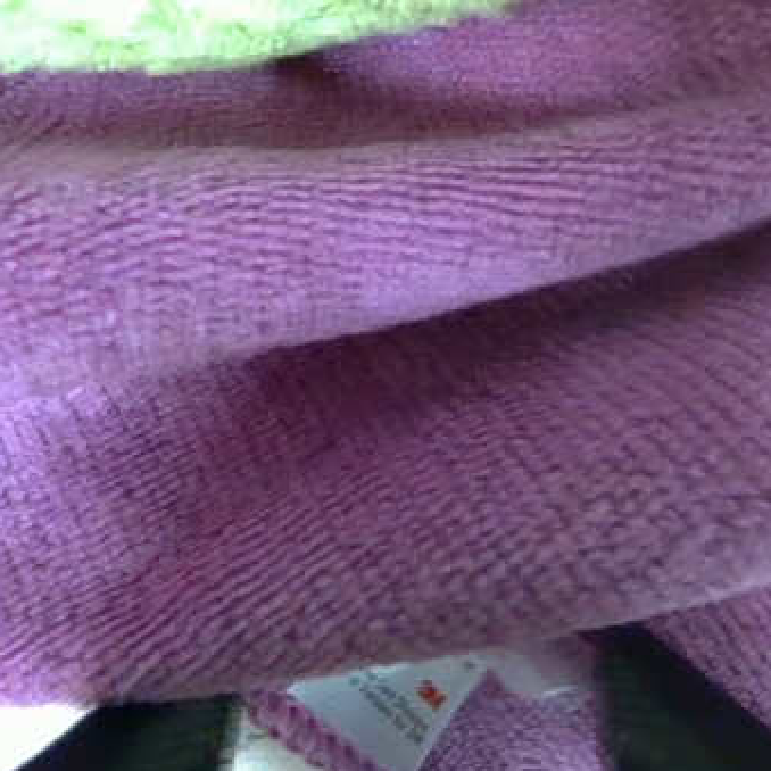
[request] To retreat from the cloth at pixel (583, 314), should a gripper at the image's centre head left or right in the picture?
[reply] Left
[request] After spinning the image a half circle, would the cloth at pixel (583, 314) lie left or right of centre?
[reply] Left
